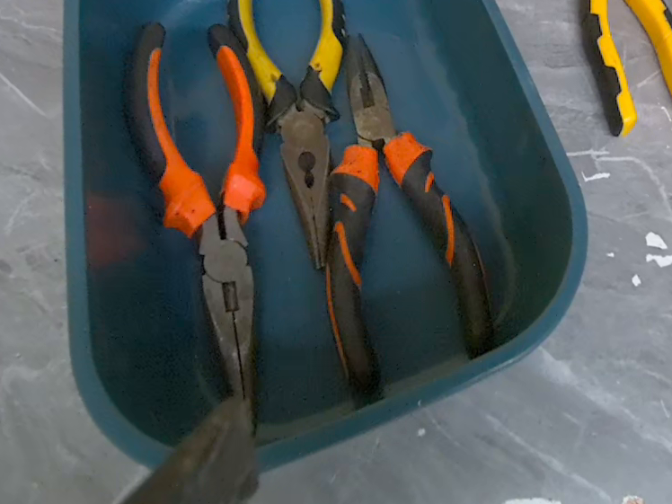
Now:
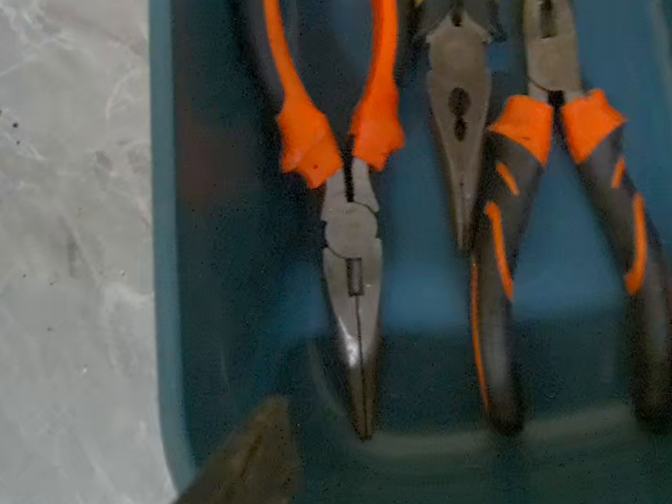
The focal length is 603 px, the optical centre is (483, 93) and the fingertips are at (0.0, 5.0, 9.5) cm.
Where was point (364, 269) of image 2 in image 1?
[238, 290]
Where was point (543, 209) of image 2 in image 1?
[377, 220]
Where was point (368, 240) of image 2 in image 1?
[240, 267]
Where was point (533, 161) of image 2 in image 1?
[366, 187]
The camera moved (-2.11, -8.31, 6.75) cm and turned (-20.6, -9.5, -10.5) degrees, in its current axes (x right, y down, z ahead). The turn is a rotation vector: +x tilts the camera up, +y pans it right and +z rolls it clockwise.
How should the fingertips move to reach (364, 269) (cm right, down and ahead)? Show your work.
Match in image 1: (238, 290)
Lens distortion: small
With the camera's turn undone = (238, 290) rotated by (20.6, 9.5, 10.5) degrees = (345, 29)
Parallax in y = 29 - 269 = -240 px
Pixels from centre = 29 - 93 = -64 px
Depth = (focal length * move down - pixels from centre * move ahead) / parallax = (603 * (-8.31) - (-64) * 6.75) / (-240) = (-5010.93 - (-432)) / (-240) = -4578.93 / (-240) = 19.1 cm
Right of the camera: about -3.8 cm
Down from the camera: about 5.2 cm
Offset = (right, down, depth) - fingertips = (-3.8, 5.2, 19.1) - (0.0, 5.0, 9.5) = (-3.8, 0.2, 9.6) cm
Is that point where the fingertips would close? no
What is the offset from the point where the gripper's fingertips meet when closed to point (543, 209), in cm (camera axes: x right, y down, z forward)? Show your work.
Match in image 1: (377, 220)
Lens distortion: small
With the camera's turn undone = (377, 220) rotated by (20.6, 9.5, 10.5) degrees = (478, -11)
Parallax in y = -11 - 209 = -220 px
Pixels from centre = -11 - 93 = -104 px
Depth = (focal length * move down - pixels from centre * move ahead) / parallax = (603 * (-8.31) - (-104) * 6.75) / (-220) = (-5010.93 - (-702)) / (-220) = -4308.93 / (-220) = 19.6 cm
Right of the camera: about 1.9 cm
Down from the camera: about 3.5 cm
Offset = (right, down, depth) - fingertips = (1.9, 3.5, 19.6) - (0.0, 5.0, 9.5) = (1.9, -1.5, 10.1) cm
Is that point where the fingertips would close? no
